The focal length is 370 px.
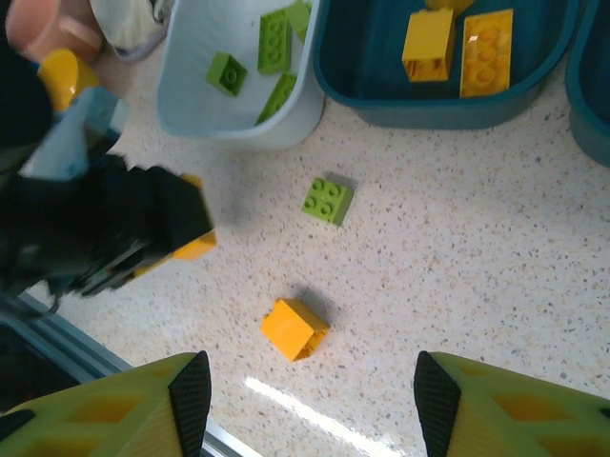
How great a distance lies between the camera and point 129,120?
0.470 meters

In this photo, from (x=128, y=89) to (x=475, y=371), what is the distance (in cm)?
53.0

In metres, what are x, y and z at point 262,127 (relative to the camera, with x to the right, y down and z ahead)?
(-0.033, -0.080, 0.285)

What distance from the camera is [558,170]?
253 millimetres

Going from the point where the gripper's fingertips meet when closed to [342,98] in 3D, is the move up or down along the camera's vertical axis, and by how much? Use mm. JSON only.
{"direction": "up", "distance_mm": 128}

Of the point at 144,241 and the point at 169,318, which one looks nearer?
the point at 144,241

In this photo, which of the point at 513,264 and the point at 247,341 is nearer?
the point at 513,264

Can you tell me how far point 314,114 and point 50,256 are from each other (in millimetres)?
222

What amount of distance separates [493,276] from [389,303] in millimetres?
76

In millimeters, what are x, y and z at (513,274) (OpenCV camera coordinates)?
(142, 29, 254)

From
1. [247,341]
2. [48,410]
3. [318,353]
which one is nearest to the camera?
[48,410]

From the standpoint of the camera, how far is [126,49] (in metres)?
0.479

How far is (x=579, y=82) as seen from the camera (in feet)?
0.695

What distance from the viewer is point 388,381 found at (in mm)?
278

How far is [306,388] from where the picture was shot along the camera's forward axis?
11.97 inches

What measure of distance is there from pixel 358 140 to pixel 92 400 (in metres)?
0.290

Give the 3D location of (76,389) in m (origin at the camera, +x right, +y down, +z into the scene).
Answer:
(-0.043, 0.030, 0.070)

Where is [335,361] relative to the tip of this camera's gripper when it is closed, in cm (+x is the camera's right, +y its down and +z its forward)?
(2.1, 6.9, 20.5)

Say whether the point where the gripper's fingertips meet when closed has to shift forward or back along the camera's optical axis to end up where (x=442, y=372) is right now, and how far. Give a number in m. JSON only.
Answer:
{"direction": "back", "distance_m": 0.017}

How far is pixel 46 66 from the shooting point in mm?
473

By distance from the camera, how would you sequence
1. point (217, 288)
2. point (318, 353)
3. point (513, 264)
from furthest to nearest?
point (217, 288) → point (318, 353) → point (513, 264)

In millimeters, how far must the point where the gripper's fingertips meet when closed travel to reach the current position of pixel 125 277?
196

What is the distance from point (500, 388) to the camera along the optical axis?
0.227ft

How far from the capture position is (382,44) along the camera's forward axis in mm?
327

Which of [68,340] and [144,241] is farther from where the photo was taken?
[68,340]

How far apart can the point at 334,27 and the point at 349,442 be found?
32.3 cm

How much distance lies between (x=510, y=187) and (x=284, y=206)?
184mm
